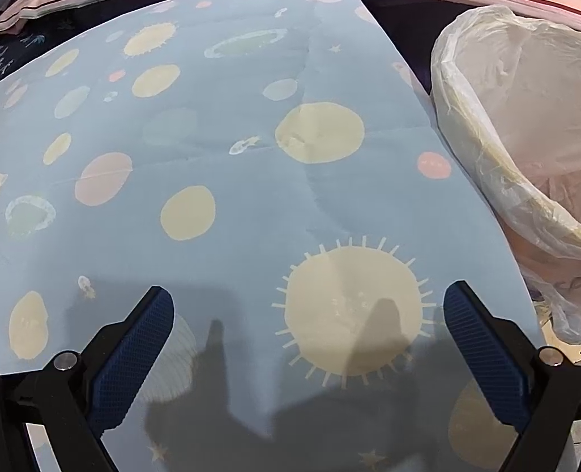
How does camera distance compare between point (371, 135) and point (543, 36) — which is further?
point (543, 36)

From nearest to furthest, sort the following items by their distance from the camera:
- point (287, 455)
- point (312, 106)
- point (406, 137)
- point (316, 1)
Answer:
1. point (287, 455)
2. point (406, 137)
3. point (312, 106)
4. point (316, 1)

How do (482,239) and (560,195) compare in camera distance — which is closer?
(482,239)

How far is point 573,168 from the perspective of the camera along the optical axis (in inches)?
11.64

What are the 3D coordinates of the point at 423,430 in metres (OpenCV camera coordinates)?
(0.053, 0.083, 0.122)

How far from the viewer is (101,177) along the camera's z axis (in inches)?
8.52

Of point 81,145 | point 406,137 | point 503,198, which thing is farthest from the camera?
point 81,145

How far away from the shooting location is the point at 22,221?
212 mm

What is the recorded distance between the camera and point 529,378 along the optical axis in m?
0.064

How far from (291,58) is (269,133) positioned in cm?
8.3

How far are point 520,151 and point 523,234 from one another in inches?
10.21

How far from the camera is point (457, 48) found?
0.190m

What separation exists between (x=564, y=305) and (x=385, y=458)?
146 millimetres

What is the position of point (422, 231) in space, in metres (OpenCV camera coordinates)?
(0.064, -0.001, 0.162)

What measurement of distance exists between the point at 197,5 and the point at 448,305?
1.301 feet

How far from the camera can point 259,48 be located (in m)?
0.259

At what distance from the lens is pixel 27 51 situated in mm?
492

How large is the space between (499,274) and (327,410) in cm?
10.0

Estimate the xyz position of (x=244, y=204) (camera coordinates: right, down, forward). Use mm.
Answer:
(-25, -17, 187)

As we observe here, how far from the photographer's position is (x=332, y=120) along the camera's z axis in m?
0.205

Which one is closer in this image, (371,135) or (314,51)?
(371,135)

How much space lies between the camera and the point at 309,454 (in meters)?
0.126

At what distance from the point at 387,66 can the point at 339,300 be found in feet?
0.568
